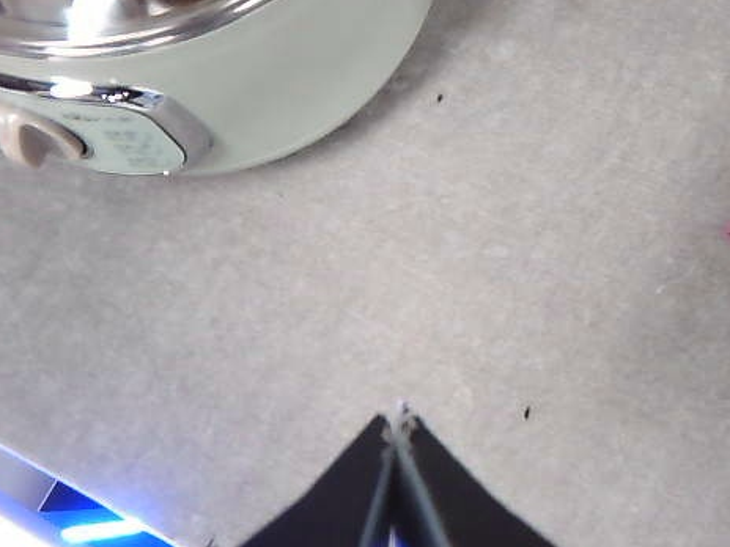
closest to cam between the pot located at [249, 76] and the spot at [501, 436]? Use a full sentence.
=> Comparing the pot located at [249, 76] and the spot at [501, 436], the smaller distance from the camera belongs to the pot located at [249, 76].
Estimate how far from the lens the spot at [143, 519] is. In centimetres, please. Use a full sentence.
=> The distance from the camera to the spot at [143, 519] is 34.7 centimeters.
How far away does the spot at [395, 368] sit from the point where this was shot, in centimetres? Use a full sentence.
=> The spot at [395, 368] appears at a camera distance of 34.9 centimeters.
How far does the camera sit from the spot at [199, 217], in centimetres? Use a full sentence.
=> The camera is separated from the spot at [199, 217] by 37.3 centimeters.
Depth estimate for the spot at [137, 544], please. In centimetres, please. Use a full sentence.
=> The z-distance from the camera to the spot at [137, 544] is 34.7 centimeters.
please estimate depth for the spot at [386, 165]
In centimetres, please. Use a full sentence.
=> Measured from the camera, the spot at [386, 165] is 36.9 centimeters away.
